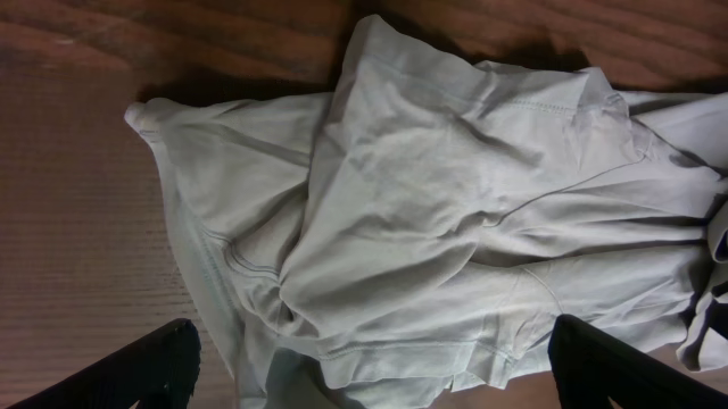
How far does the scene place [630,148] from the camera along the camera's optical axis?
0.211 metres

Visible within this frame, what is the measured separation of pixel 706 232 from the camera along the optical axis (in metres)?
0.257

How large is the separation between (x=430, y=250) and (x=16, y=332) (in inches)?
8.50

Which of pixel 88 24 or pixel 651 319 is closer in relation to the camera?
pixel 88 24

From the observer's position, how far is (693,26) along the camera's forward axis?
22.4 cm

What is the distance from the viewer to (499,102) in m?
0.187

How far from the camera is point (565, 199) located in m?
0.221

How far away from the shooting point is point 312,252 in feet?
0.607

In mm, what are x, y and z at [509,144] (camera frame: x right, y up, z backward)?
(74, 32, -193)

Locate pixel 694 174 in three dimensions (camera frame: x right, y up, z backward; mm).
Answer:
(209, 20, -234)

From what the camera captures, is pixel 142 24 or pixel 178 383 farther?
pixel 142 24

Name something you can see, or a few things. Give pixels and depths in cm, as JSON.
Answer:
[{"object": "grey cloth", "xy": [455, 205], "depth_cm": 19.6}]

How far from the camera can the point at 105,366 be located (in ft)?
0.233

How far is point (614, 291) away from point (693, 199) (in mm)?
79

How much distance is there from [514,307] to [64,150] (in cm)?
25.7

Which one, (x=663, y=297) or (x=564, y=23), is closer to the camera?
(x=564, y=23)

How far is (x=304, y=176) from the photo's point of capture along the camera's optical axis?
0.182 m

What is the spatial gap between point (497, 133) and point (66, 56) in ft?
0.661
